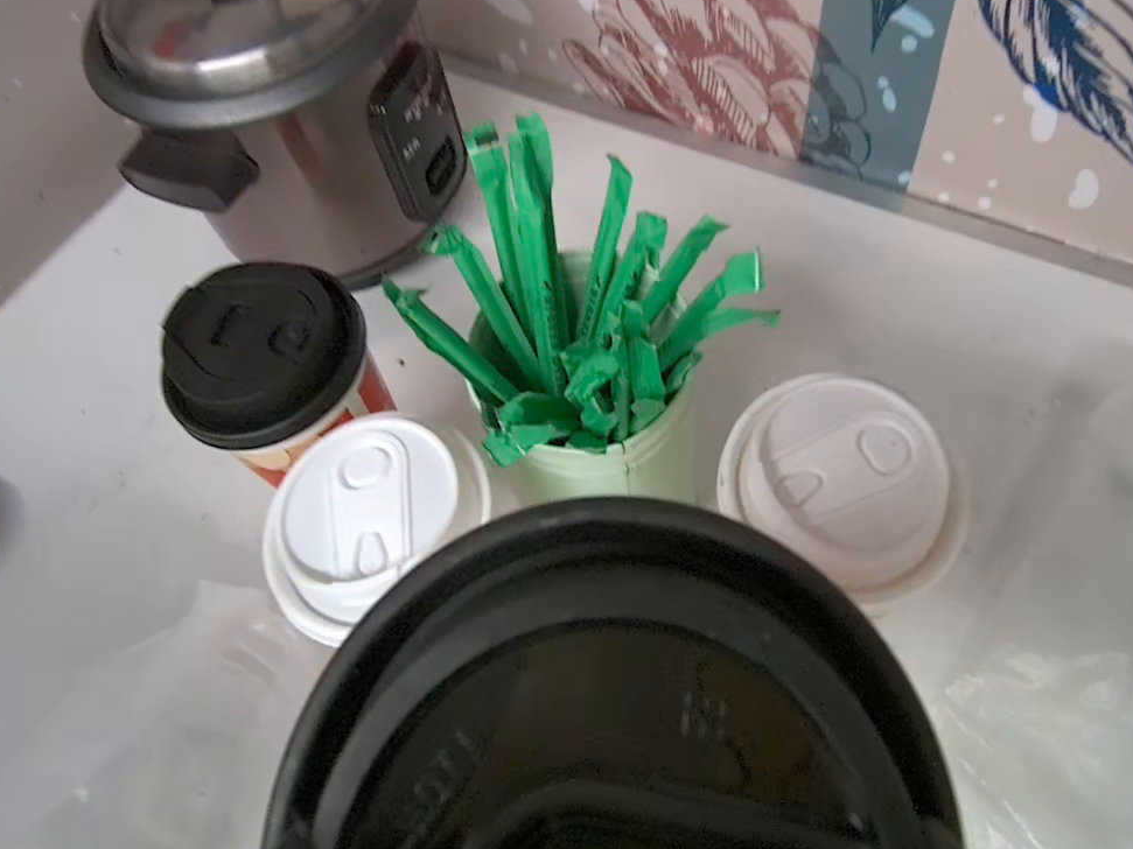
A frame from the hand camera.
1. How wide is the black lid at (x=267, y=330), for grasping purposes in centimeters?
8.2 cm
